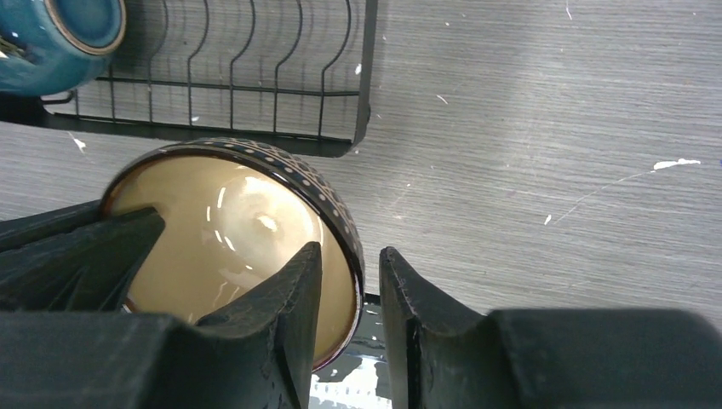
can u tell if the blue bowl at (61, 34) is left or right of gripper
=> left
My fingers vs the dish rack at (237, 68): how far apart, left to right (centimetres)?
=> left by 8.9 cm
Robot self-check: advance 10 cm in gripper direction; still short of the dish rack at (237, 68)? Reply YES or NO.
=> YES
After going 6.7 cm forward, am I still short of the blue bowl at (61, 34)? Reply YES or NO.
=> YES
